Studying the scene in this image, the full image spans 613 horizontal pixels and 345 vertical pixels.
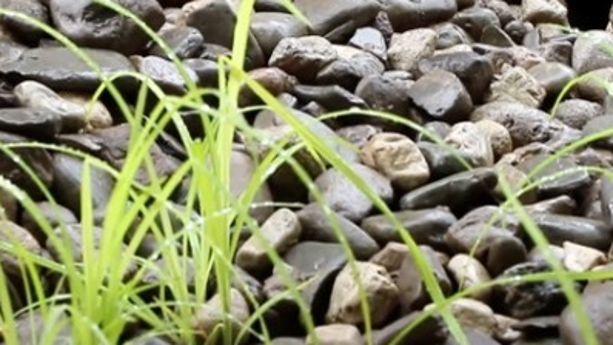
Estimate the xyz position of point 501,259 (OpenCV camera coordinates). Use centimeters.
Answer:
(33, 15, 232)

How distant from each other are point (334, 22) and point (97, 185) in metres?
0.95

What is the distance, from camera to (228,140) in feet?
6.78

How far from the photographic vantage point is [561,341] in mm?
2109

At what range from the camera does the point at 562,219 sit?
2.47m

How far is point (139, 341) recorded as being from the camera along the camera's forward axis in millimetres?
1903

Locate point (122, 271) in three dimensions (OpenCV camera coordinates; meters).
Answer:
(-0.25, 0.13, 1.81)

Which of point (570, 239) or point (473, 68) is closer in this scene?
point (570, 239)

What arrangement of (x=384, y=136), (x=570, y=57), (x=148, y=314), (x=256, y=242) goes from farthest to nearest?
(x=570, y=57), (x=384, y=136), (x=256, y=242), (x=148, y=314)

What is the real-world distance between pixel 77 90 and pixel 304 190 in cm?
55

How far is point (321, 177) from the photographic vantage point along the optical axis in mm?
2633

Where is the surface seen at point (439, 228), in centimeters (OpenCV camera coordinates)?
(24, 10, 244)

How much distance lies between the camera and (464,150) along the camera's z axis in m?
2.78

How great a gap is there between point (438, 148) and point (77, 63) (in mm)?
773

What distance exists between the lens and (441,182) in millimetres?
2586

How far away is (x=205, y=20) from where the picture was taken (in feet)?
10.3

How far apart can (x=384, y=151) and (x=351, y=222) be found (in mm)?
268

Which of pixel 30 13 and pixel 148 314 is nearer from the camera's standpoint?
pixel 148 314

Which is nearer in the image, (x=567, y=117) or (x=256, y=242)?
(x=256, y=242)

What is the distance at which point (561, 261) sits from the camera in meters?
2.35

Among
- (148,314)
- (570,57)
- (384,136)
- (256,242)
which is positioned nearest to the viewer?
(148,314)

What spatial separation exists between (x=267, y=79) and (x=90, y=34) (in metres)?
0.41

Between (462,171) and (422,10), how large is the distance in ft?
2.98
